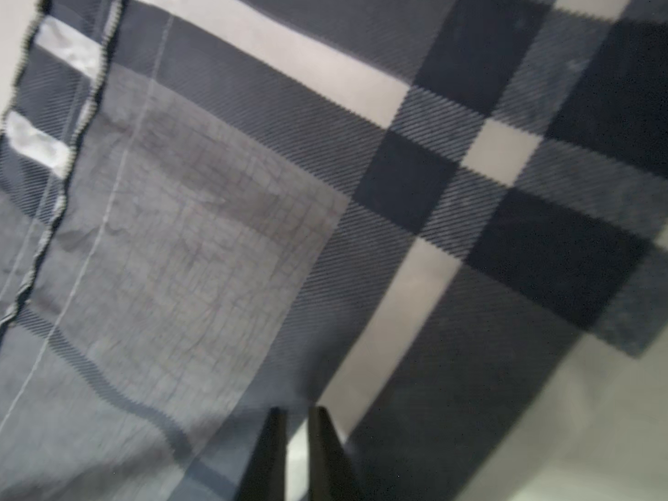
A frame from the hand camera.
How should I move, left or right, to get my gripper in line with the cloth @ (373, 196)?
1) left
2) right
2
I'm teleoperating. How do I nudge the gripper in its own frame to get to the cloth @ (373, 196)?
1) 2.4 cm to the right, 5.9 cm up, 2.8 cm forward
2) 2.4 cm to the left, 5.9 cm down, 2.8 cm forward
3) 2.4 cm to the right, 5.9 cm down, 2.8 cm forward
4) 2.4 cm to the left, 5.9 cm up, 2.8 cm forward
1
